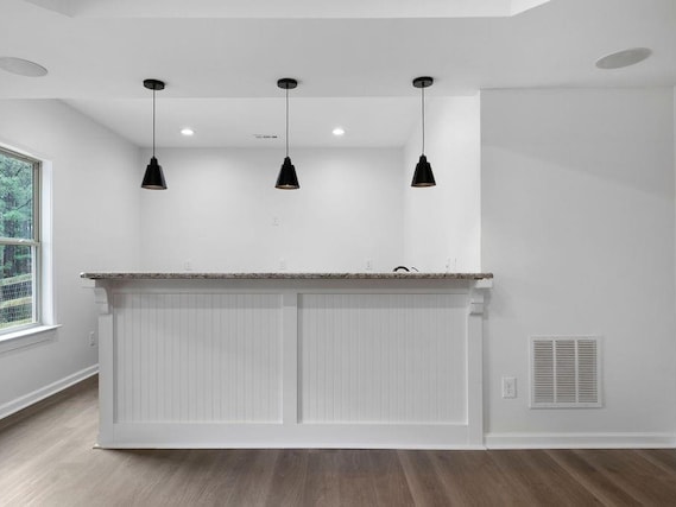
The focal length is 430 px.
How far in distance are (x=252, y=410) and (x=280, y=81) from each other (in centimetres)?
195

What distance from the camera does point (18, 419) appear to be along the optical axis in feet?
9.71

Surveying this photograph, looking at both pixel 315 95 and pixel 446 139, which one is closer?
pixel 315 95

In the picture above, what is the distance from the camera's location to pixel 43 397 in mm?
3420

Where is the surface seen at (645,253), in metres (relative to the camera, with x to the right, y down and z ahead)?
(1.84, 0.00, 2.65)

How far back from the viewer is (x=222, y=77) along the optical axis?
8.01ft

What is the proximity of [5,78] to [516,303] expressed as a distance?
10.7 ft

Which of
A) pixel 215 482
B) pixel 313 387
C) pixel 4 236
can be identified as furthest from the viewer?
pixel 4 236

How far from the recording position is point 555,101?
2630mm

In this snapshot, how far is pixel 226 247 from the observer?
5.32 metres

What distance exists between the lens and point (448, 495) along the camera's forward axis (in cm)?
207

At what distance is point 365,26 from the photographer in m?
1.95

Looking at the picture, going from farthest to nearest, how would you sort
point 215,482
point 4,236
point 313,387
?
1. point 4,236
2. point 313,387
3. point 215,482

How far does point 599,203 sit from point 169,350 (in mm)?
2724

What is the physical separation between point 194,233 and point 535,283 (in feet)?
13.2

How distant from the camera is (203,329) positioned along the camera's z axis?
2534mm

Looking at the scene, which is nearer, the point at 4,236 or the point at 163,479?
the point at 163,479

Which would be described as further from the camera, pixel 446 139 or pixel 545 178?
pixel 446 139

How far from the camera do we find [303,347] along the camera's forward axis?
2566 millimetres

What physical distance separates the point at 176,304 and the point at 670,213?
301cm

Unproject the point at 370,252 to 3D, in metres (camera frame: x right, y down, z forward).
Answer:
(0.40, -0.02, 5.39)

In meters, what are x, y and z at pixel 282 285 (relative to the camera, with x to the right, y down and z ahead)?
(-0.33, 0.19, 2.54)

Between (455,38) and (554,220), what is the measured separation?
124 cm
